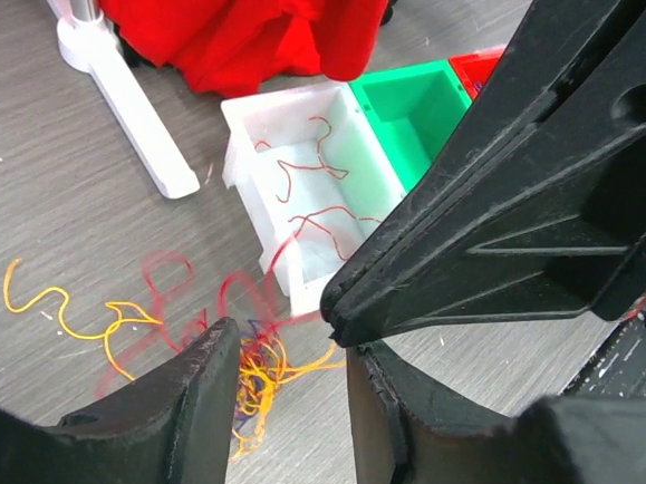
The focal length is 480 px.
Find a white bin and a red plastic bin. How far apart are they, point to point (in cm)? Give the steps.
White bin: at (276, 123), depth ~ 43.8 cm
Red plastic bin: at (473, 66), depth ~ 49.2 cm
Difference in the image plane ~ 21.4 cm
Depth difference = 49.2 - 43.8 = 5.4 cm
Total distance = sqrt(difference in the image plane**2 + depth difference**2) = sqrt(21.4**2 + 5.4**2) = 22.1 cm
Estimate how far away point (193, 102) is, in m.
0.477
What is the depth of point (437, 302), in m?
0.125
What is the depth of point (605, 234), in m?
0.129
